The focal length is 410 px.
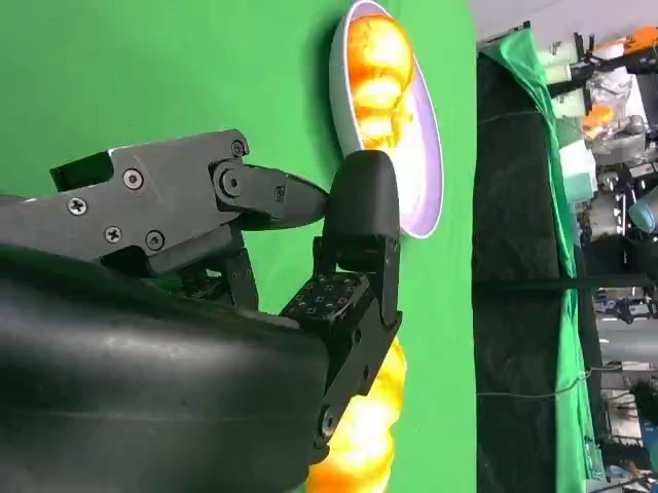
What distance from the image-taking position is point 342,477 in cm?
19.7

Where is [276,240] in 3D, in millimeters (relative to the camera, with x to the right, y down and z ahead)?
(-28, -5, 213)

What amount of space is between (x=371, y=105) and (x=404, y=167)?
9.4 cm

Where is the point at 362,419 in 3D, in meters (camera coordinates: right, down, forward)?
(0.017, 0.088, 0.209)

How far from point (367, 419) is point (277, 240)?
4.15 inches

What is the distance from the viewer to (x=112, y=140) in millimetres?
147

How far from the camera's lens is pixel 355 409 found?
0.681ft

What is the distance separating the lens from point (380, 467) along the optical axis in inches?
8.37

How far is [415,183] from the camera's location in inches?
14.47

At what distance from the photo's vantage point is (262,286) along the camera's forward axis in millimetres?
203

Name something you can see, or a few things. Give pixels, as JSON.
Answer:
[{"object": "plate", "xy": [421, 175]}]

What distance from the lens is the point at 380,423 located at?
21.6 cm

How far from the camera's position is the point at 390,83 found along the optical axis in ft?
0.91

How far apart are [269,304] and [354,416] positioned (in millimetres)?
72
